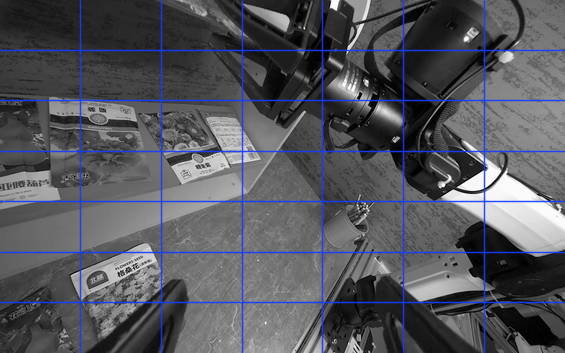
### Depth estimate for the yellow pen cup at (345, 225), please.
It's roughly 63.0 centimetres from the lens.

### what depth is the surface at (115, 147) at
32.8 centimetres.

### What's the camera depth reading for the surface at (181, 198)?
About 48.3 centimetres from the camera.

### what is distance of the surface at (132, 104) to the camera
It's roughly 40.1 centimetres from the lens.

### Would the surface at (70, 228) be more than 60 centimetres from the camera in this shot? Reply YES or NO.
NO.

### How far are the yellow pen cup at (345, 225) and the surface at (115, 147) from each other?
Best guess: 59.8 centimetres.

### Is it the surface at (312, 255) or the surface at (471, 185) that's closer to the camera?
The surface at (471, 185).

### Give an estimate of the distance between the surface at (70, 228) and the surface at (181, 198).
Straight line: 18.9 centimetres.

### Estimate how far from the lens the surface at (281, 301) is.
Around 47.8 centimetres.

